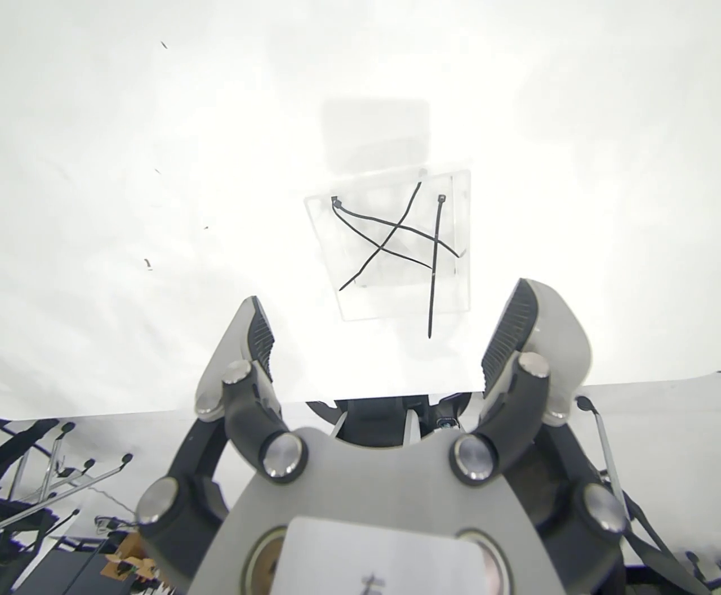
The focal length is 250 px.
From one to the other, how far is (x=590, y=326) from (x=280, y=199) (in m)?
0.282

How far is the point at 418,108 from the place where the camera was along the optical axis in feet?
0.497

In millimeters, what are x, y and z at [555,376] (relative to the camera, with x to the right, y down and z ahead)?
(54, 30, 77)

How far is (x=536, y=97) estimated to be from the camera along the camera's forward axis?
14.5 cm

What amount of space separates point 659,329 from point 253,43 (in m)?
0.366

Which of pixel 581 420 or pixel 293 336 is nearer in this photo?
pixel 293 336

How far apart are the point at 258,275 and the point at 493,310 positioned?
0.212 meters

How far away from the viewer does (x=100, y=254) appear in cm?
22.5

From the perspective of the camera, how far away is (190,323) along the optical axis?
261mm

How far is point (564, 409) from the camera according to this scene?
74 millimetres

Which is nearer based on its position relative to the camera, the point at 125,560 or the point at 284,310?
the point at 284,310

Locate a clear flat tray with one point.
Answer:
[460,293]

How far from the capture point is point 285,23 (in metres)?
0.136

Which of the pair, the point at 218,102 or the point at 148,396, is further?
the point at 148,396

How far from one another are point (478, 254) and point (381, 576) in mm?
186

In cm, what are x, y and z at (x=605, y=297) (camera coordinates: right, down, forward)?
(18.4, 1.6, 20.7)

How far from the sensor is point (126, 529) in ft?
9.224

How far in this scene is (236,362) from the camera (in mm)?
86
